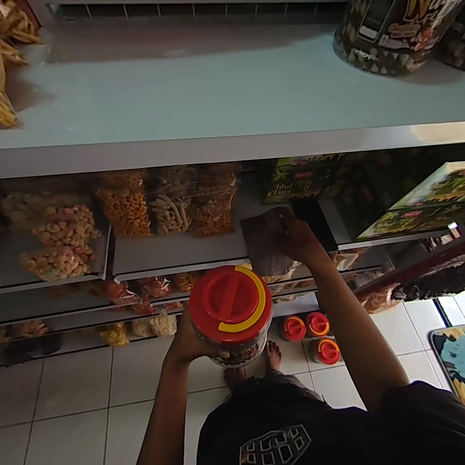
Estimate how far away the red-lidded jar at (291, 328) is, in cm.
152.9
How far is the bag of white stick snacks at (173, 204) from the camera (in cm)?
55.2
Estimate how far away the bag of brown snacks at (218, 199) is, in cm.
57.5
